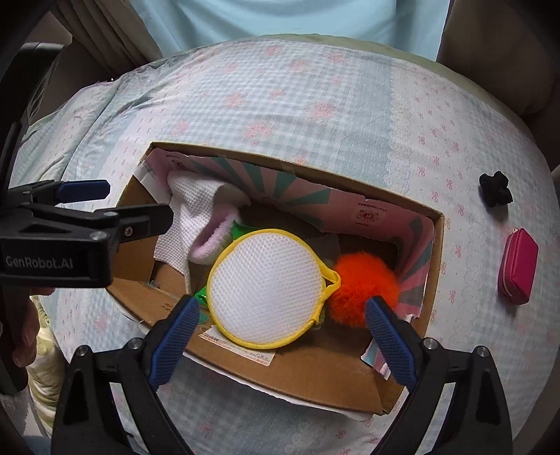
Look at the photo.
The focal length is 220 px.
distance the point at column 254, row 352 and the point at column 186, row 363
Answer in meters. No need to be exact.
Just about 0.14 m.
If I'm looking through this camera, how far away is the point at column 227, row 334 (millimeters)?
It's 170 mm away.
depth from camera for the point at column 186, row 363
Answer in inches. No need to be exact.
9 in.
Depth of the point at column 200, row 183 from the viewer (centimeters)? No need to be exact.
I'd say 21 cm.
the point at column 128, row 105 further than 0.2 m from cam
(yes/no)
Yes
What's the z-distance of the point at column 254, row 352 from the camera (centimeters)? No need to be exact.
Its depth is about 17 cm.
